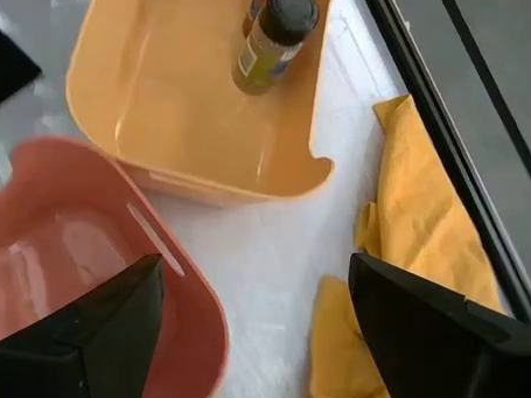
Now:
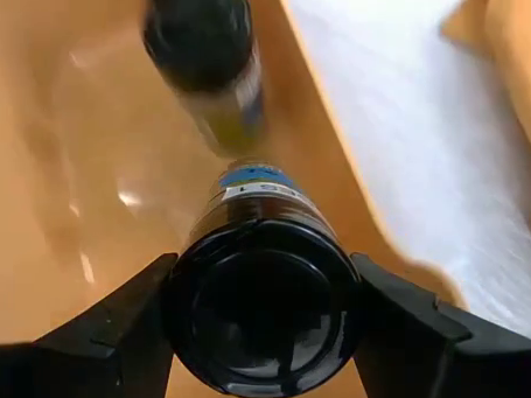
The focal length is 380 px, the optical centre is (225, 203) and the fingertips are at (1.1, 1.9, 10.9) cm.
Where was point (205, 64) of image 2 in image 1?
[282, 23]
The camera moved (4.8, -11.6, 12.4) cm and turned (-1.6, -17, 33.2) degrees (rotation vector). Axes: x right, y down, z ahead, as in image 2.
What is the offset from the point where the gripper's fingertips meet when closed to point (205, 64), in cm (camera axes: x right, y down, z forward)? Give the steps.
In image 1: (282, 23)
Lens distortion: small
Corrected for the turn = (282, 23) rotated by (1.6, 17, -33.2) degrees = (278, -34)
Parallax in y = -34 - 64 = -98 px
Pixels from centre = -34 - 203 = -237 px
Depth = (focal length * move down - pixels from centre * move ahead) / parallax = (380 * (-11.6) - (-237) * 12.4) / (-98) = (-4408 - (-2938.8)) / (-98) = -1469.2 / (-98) = 15.0 cm
Right of the camera = (x - centre x) * depth / focal length = (205 - 225) * 15.0 / 380 = -0.8 cm
Down from the camera = (y - centre y) * depth / focal length = (64 - 203) * 15.0 / 380 = -5.5 cm
Offset = (right, down, depth) - fingertips = (-0.8, -5.5, 15.0) - (1.1, 1.9, 10.9) = (-1.9, -7.4, 4.1) cm
Would the fingertips close on that exact spot? no
